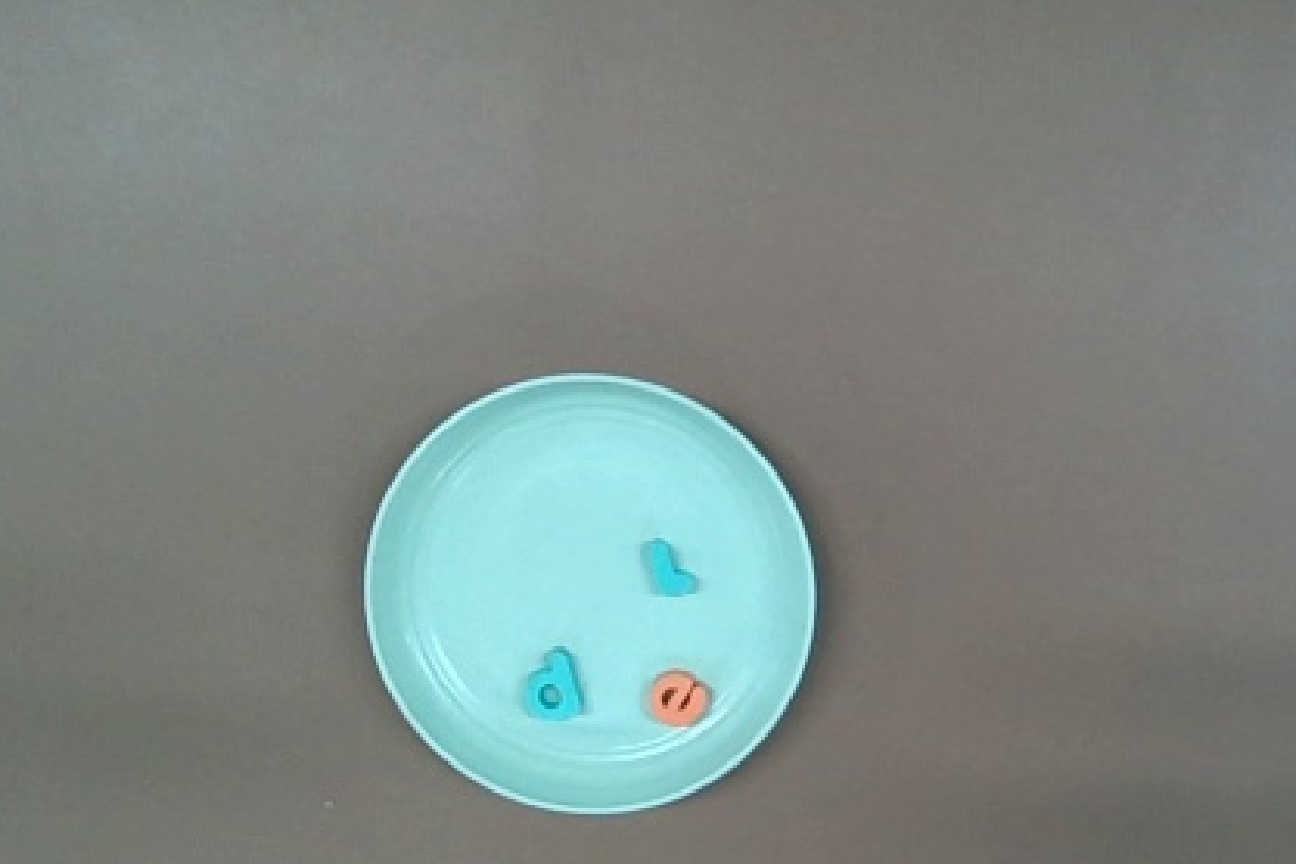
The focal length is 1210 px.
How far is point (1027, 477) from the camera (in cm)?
54.2
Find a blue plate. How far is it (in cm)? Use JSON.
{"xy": [582, 545], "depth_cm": 54.4}
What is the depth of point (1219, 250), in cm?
52.4
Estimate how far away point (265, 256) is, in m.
0.529
